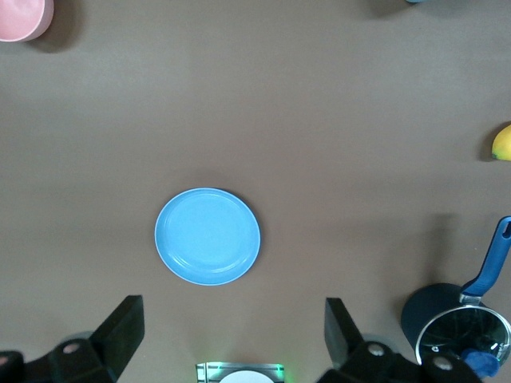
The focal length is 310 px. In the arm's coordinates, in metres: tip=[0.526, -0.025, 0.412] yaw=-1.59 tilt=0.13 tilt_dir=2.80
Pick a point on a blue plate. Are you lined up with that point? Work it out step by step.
Blue plate: at (206, 230)
Where the gripper would land: (258, 171)
Error right in the image: about -0.102 m
Error up in the image: about -0.115 m
Image right, in the arm's axes = (cos(yaw), sin(yaw)) = (cos(-1.59), sin(-1.59)) = (-0.019, -1.000)
Image up, in the arm's axes = (-sin(yaw), cos(yaw)) = (1.000, -0.019)
Move = error right * image right + error up * image up = -0.102 * (-0.019, -1.000) + (-0.115) * (1.000, -0.019) = (-0.113, 0.104) m
New position = tip + move = (0.526, -0.025) + (-0.113, 0.104) = (0.413, 0.079) m
Length of the move = sqrt((-0.113)^2 + 0.104^2) = 0.154 m
Lined up (within 0.02 m)? 0.154 >= 0.02, so no
